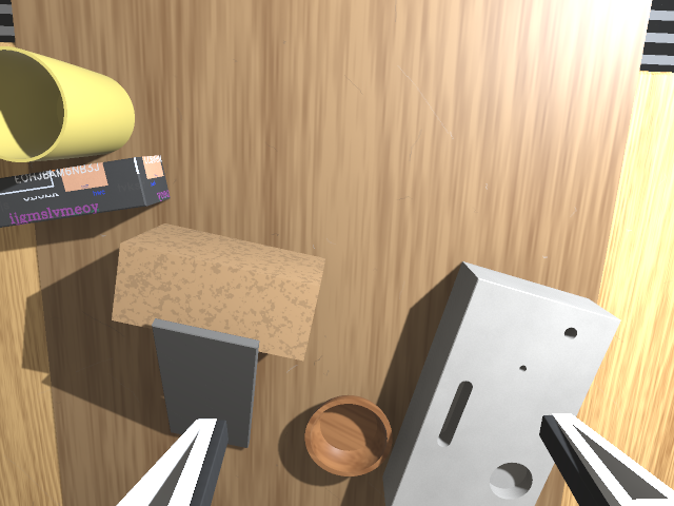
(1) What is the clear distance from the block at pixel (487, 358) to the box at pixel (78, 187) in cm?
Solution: 18.9 cm.
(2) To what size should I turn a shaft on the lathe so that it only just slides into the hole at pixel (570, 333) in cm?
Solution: 0.7 cm.
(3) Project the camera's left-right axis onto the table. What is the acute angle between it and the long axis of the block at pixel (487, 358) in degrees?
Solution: 73 deg.
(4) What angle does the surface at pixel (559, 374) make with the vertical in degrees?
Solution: 90 deg.
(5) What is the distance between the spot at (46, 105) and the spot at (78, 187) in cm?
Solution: 5.8 cm.
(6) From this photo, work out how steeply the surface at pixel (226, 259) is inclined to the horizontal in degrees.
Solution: 90 deg.
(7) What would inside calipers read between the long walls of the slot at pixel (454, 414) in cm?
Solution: 0.9 cm.
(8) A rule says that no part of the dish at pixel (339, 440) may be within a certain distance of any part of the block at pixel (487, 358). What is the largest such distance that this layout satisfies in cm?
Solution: 0.7 cm.
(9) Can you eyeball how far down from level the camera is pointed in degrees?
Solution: 77 deg.
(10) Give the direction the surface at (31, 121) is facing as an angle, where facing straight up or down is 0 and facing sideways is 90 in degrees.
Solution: 88 deg.
